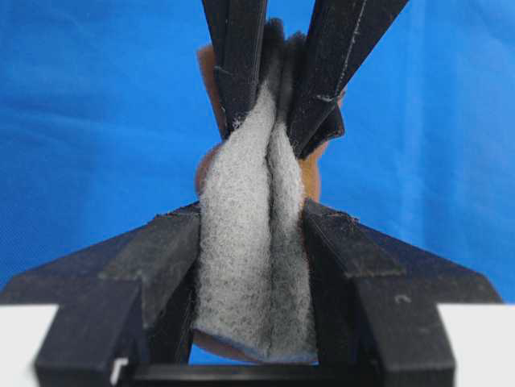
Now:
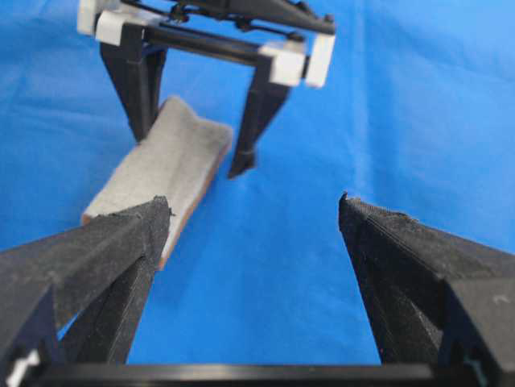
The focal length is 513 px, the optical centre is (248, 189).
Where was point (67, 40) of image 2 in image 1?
[57, 13]
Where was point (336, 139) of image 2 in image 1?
[381, 158]
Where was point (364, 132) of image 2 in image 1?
[416, 148]
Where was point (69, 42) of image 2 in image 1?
[60, 16]
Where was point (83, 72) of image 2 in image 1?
[77, 60]
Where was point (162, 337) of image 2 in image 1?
out of view
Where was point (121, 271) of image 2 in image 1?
on the gripper
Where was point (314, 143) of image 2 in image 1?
[354, 162]
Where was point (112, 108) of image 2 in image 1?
[113, 110]
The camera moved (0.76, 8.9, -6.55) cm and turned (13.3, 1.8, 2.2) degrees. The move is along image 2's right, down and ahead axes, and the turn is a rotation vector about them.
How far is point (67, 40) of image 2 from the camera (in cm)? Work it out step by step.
In image 1: (57, 13)
Lens distortion: small
Corrected for the turn = (57, 13) rotated by (-13.3, -1.8, -2.2) degrees = (44, 144)
Shift in y = 144 - 40 = 104 px
Pixels from centre = 144 - 189 = -45 px
Depth = (focal length * move down - pixels from centre * move ahead) / shift = (513 * 8.9 - (-45) * (-6.55)) / 104 = (4565.7 - 294.75) / 104 = 4270.95 / 104 = 41.1 cm
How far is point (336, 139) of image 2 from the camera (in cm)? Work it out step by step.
In image 1: (381, 158)
Lens distortion: small
Corrected for the turn = (381, 158) rotated by (-13.3, -1.8, -2.2) degrees = (366, 273)
Shift in y = 273 - 139 = 134 px
Pixels from centre = 273 - 189 = 84 px
Depth = (focal length * move down - pixels from centre * move ahead) / shift = (513 * 8.9 - 84 * (-6.55)) / 134 = (4565.7 - (-550.2)) / 134 = 5115.9 / 134 = 38.2 cm
